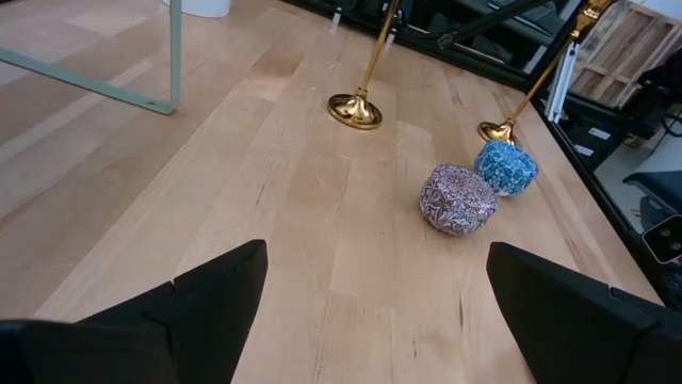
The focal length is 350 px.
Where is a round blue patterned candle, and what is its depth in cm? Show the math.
Location: (505, 165)
Edges: (485, 147), (526, 187)
Apparent size = sqrt((526 - 485)^2 + (187 - 147)^2) = 57 px
True size ≈ 6.2 cm
Distance from the camera = focal length * true size / apparent size = 350 * 6.2 / 57 = 38.1 cm
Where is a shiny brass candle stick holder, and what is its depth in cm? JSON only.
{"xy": [354, 111], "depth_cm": 40.0}
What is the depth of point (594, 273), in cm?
34.2
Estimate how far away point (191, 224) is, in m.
0.234
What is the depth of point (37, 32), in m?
0.336
